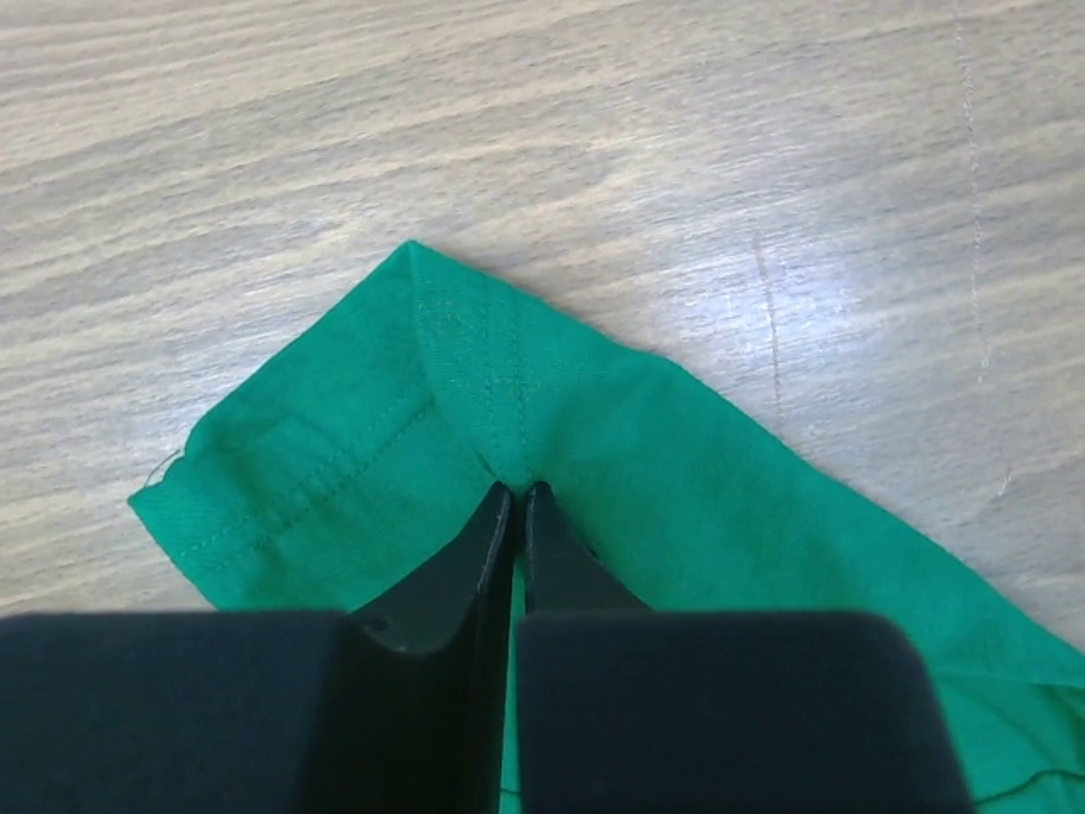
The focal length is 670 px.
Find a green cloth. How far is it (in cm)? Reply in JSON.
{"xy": [438, 385], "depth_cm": 15.1}
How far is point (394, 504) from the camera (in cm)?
15.4
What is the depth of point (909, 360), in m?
0.147
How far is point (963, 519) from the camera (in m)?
0.150
